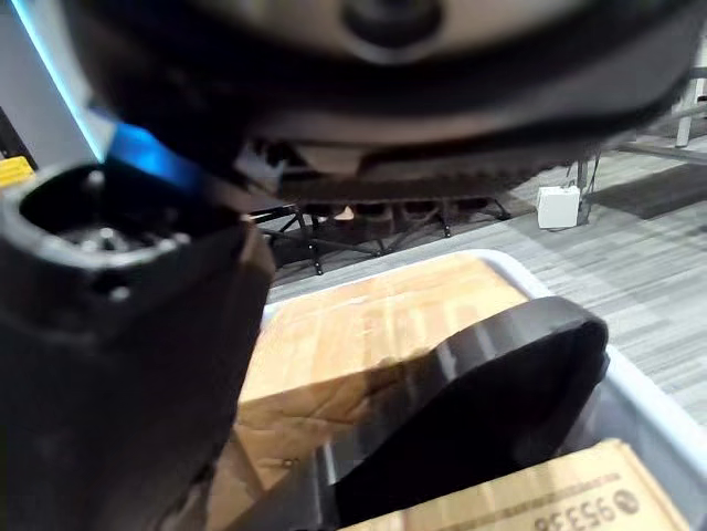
point 260,423 z distance from camera: 21.5 centimetres
range to point 671,232: 128.9 centimetres
3D distance between point 671,232 and point 147,128: 176.2 centimetres
point 20,291 distance from lens: 4.4 centimetres
distance camera to point 413,354: 22.5 centimetres
Distance (point 260,423, point 413,354): 11.0 centimetres
depth difference (point 526,246 farther than point 589,66): 140.1 centimetres
depth of point 147,128: 5.1 centimetres
